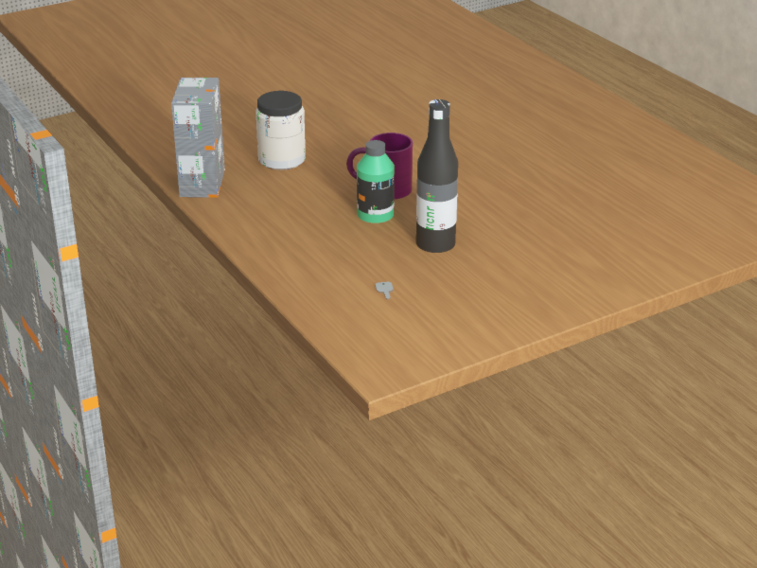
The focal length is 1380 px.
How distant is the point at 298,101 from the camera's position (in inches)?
88.82

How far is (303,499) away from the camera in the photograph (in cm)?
290.3

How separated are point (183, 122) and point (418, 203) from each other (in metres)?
0.397

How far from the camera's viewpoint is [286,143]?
2.264 meters

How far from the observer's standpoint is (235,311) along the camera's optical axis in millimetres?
3496

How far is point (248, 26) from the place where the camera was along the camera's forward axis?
9.251 feet

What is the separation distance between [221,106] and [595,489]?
1.143 metres

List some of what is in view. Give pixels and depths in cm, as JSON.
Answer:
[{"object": "bottle", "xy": [437, 184], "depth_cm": 201.2}, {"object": "box", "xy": [198, 136], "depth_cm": 215.9}]

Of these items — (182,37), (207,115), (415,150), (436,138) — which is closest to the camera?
(436,138)

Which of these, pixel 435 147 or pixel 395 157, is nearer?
pixel 435 147

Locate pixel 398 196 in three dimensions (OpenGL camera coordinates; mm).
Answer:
(33, 140, -2213)

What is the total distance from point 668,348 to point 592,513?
0.644 meters

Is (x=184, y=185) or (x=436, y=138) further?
(x=184, y=185)

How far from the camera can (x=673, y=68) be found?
472.3 cm

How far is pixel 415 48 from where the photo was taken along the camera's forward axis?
2.723 m

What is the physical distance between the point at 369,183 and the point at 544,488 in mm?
1072

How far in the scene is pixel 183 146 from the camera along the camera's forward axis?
2168 millimetres

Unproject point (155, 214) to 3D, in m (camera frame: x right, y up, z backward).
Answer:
(-0.630, 0.197, -3.911)
